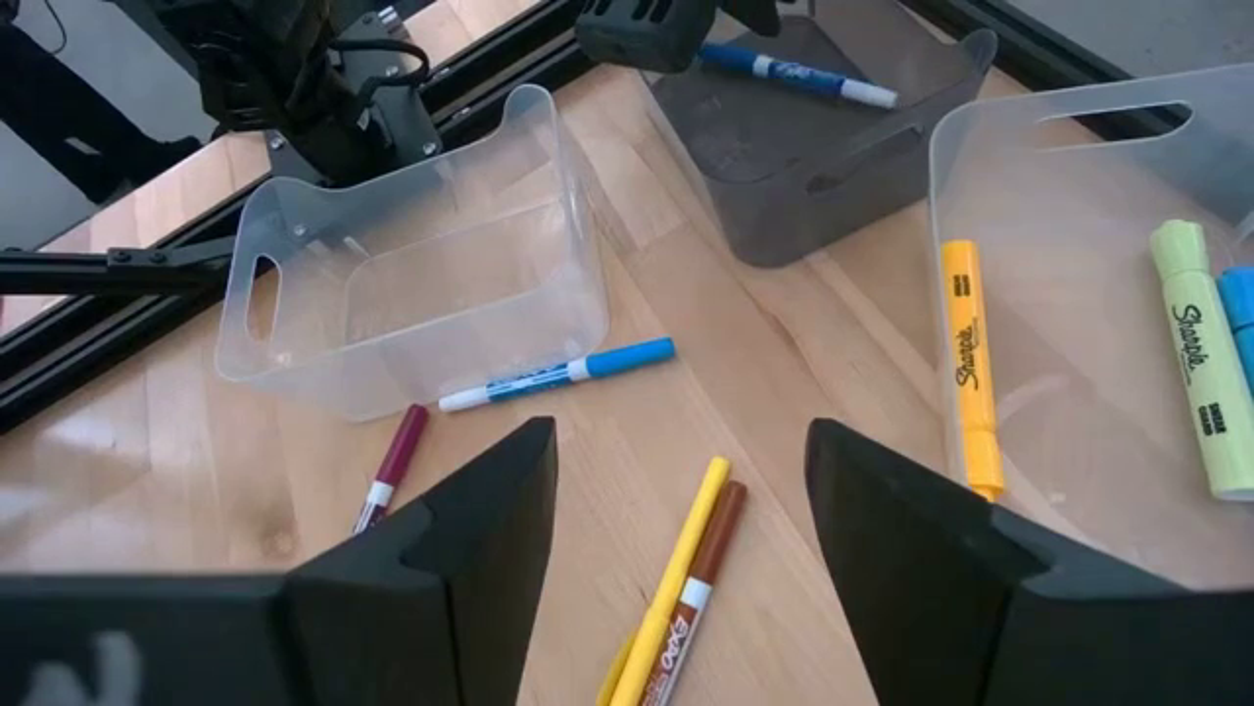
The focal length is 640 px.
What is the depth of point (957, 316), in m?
0.285
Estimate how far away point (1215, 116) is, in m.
0.251
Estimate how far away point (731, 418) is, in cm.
31.4
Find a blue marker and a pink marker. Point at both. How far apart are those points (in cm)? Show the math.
Blue marker: at (616, 361), depth ≈ 33.7 cm
Pink marker: at (412, 428), depth ≈ 35.7 cm
Gap across the image ≈ 12.1 cm
Depth gap = 35.7 - 33.7 = 2.0 cm
Distance = sqrt(gap across the image^2 + depth gap^2) = sqrt(12.1^2 + 2.0^2) = 12.3 cm
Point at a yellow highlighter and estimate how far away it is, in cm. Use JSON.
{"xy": [961, 255], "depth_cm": 29.5}
